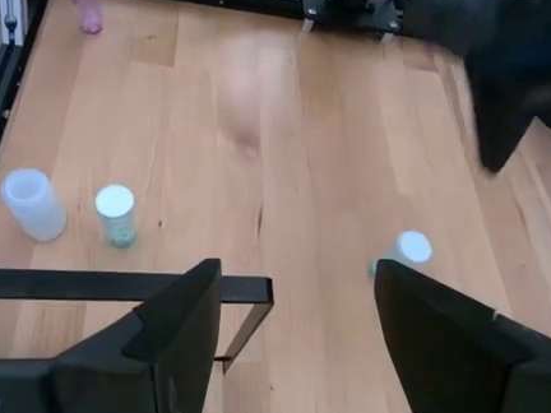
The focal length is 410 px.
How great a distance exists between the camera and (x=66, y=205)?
1.134 ft

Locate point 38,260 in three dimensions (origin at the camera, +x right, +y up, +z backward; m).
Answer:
(-0.188, -0.043, -0.319)

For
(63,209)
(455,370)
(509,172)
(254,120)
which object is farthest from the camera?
(509,172)

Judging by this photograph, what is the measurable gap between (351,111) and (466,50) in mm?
311

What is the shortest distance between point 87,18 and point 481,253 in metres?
0.474

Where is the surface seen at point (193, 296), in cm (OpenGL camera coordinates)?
(-1.7, -1.9, -8.4)

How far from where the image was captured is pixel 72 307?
309 mm

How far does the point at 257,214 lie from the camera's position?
1.256 feet

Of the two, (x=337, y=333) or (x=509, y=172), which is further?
(x=509, y=172)

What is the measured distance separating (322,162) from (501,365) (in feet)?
1.225

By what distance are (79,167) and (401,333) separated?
34.7 cm

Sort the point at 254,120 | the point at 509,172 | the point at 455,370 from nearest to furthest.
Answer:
the point at 455,370 → the point at 254,120 → the point at 509,172

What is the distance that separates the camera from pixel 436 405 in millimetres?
79

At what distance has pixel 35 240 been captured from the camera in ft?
1.072

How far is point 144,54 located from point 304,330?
33.3 cm

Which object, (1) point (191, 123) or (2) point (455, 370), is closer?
(2) point (455, 370)

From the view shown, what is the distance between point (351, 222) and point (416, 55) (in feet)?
0.909

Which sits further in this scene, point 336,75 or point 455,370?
point 336,75

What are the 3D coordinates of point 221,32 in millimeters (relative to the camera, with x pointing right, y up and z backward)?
(-64, 205, -486)

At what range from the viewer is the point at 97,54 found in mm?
431

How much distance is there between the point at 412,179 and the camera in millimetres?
445

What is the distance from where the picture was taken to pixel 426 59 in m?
0.546

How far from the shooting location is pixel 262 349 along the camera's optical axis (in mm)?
327
